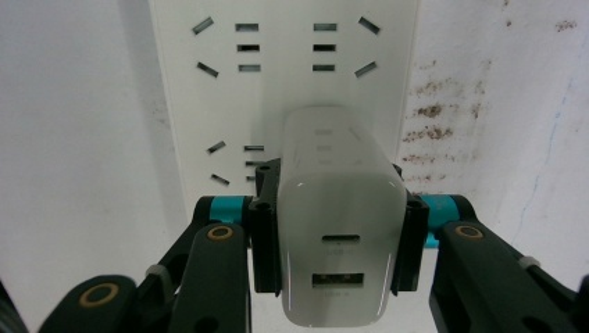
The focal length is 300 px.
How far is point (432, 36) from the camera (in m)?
0.124
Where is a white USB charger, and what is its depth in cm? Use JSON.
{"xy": [341, 229], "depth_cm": 6.9}
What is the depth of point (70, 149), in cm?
14.5
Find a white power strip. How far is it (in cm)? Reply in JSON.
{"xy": [278, 89], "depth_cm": 10.5}
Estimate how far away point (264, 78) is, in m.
0.104
